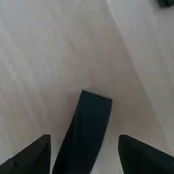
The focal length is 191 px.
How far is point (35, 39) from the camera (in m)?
0.11
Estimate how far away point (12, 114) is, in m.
0.12
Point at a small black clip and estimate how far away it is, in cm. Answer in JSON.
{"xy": [83, 139], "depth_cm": 10.7}
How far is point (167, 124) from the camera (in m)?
0.11
